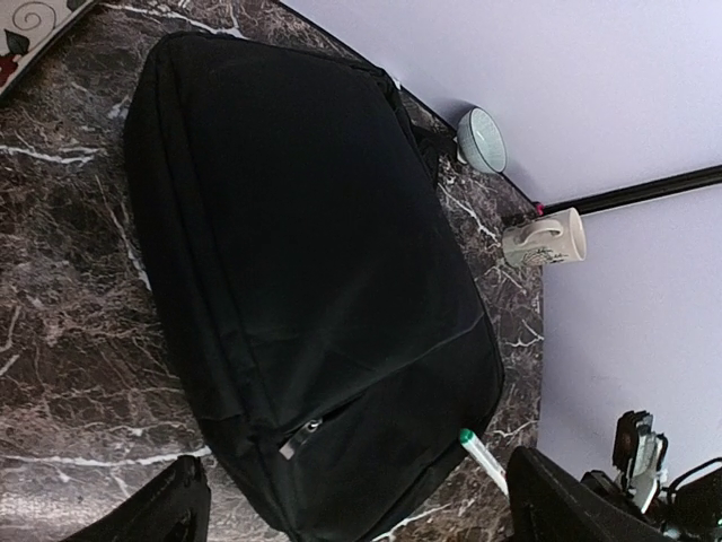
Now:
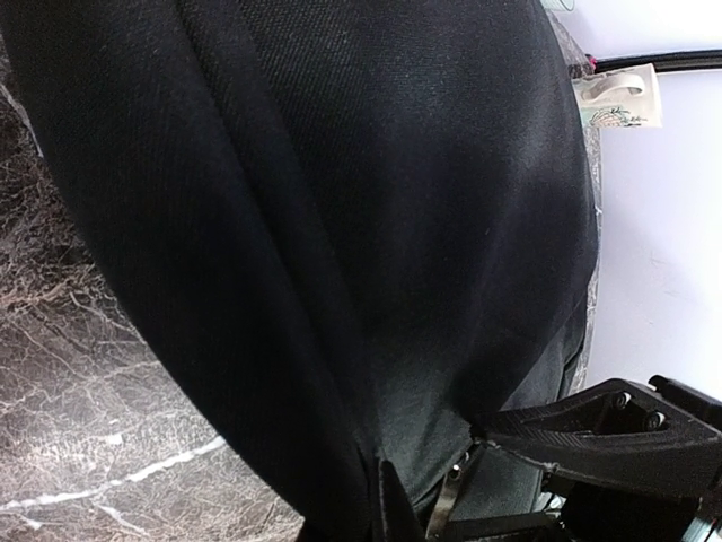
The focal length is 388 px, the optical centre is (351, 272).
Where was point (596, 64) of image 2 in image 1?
[543, 210]
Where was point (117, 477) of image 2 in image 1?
[132, 458]
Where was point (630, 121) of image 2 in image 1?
[554, 258]
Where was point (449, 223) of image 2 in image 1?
[334, 319]
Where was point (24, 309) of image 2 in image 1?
[104, 339]
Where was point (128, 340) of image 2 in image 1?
[160, 372]
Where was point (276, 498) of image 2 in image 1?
[234, 508]
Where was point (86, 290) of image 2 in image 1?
[142, 338]
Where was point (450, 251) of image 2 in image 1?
[334, 333]
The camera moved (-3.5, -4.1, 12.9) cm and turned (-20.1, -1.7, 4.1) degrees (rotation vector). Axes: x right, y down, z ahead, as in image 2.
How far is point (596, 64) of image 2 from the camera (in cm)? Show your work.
Same point in image 1: (543, 210)
Lens distortion: too large to triangulate
Depth: about 61.6 cm
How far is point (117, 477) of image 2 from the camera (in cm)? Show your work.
Same point in image 1: (132, 458)
Lens distortion: too large to triangulate
Depth: about 15.1 cm
